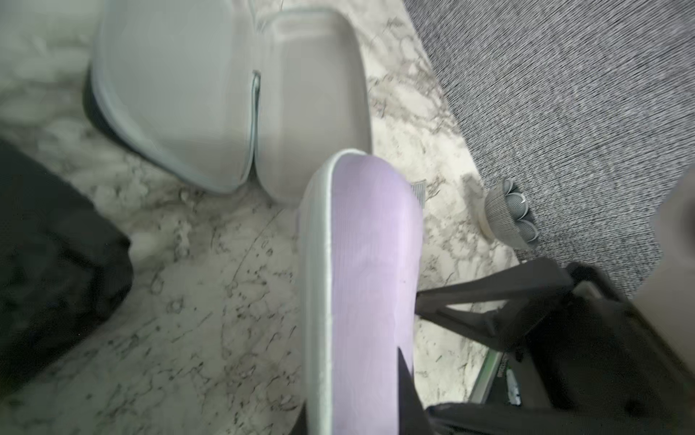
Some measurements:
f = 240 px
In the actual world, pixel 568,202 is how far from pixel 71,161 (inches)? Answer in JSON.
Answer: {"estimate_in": 26.0}
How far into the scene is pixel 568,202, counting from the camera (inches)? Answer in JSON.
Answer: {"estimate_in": 18.8}
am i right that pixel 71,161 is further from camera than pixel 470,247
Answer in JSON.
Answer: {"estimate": false}
